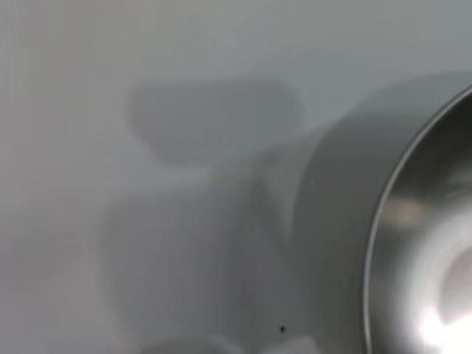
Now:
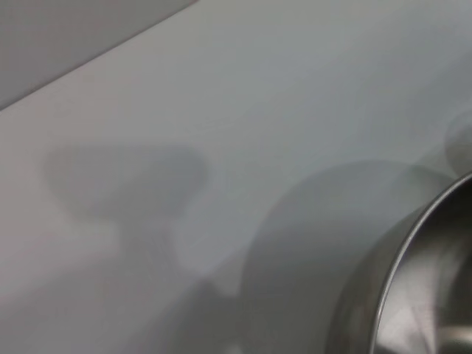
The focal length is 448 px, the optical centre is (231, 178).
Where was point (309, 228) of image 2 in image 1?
out of view
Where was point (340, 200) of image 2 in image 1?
out of view
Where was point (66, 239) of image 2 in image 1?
out of view
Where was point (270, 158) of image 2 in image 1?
out of view
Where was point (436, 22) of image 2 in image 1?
out of view
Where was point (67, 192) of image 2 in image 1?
out of view
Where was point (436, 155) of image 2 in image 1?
out of view
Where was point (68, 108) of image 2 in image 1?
out of view
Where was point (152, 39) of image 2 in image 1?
out of view
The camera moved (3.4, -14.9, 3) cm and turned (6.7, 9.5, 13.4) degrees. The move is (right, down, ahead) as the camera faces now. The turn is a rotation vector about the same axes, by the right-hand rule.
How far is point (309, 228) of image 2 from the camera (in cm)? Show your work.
In image 1: out of view, so can't triangulate
Estimated depth ~ 30.5 cm
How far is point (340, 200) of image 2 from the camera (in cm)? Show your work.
In image 1: out of view, so can't triangulate
Estimated depth ~ 31.5 cm
